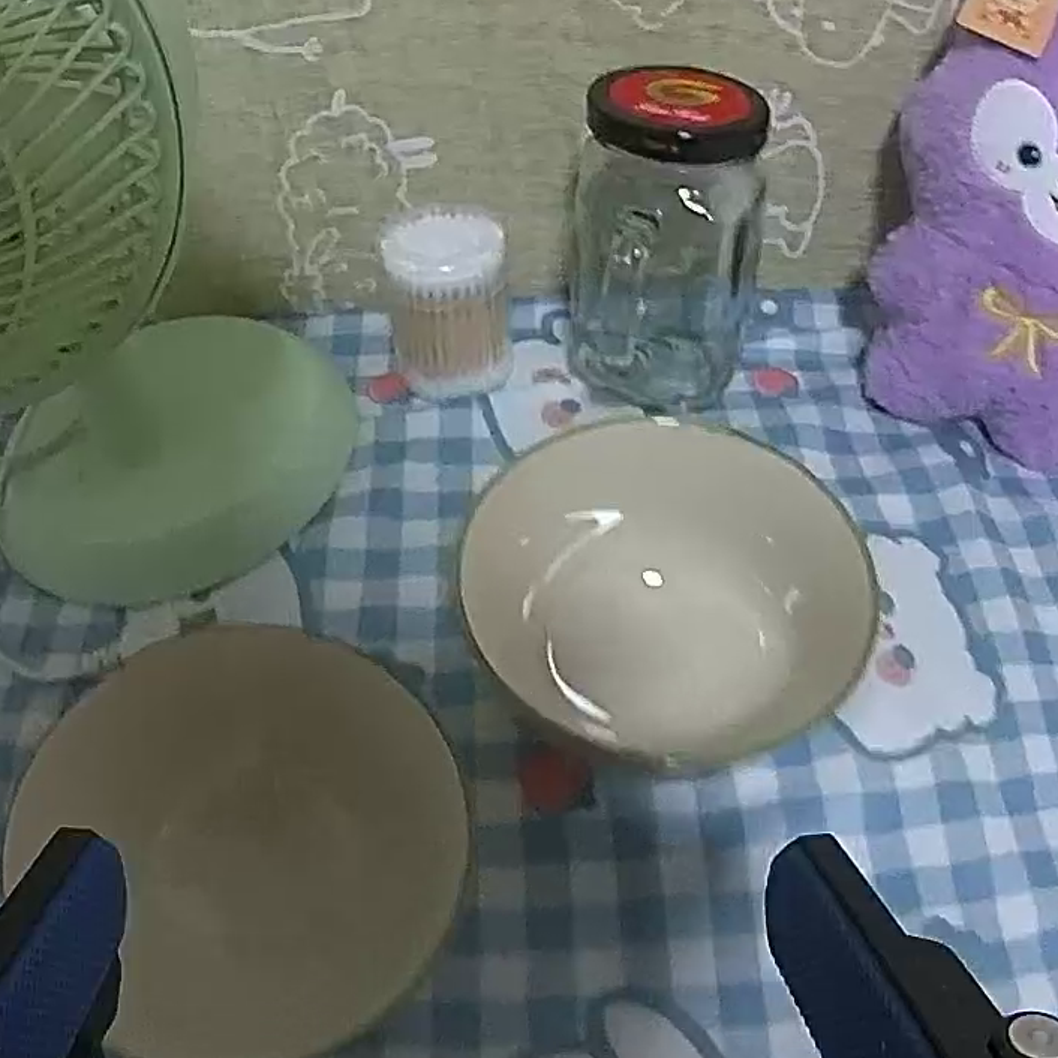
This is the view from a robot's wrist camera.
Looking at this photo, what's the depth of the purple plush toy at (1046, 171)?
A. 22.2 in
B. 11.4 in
B.
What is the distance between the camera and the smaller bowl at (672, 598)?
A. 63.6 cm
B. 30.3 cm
B.
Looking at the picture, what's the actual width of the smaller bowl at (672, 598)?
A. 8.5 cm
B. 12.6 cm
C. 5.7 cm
B.
